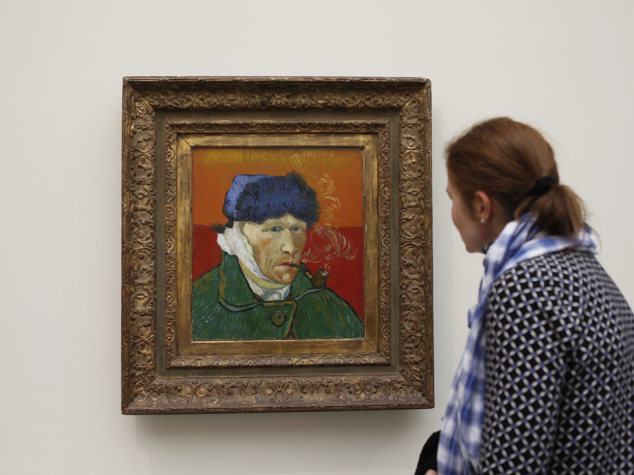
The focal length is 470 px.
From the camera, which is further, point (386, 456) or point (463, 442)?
point (386, 456)

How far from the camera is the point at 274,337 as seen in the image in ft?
5.20

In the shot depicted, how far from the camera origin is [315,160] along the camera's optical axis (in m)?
1.60

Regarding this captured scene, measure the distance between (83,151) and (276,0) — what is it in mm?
856

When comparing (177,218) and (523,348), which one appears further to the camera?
(177,218)

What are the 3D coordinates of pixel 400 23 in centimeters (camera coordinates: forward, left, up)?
(165, -30, 76)

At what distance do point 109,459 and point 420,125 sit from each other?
1572mm

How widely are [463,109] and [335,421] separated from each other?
120 cm

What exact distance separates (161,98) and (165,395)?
38.8 inches

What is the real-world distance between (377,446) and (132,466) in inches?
33.7

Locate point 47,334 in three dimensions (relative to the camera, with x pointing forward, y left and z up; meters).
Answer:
(1.63, 0.93, -0.33)

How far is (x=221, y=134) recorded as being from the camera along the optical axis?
5.23 ft

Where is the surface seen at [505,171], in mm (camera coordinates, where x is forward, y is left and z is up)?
(872, -357, 126)

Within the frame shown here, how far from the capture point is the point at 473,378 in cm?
90

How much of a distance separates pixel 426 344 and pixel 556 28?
123 cm

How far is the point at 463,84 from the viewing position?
1650 millimetres

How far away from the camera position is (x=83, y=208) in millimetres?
1637

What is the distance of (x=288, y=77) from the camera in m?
1.53

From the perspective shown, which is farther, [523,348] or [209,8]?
[209,8]

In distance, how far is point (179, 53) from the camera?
164 centimetres

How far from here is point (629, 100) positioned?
1.67 metres
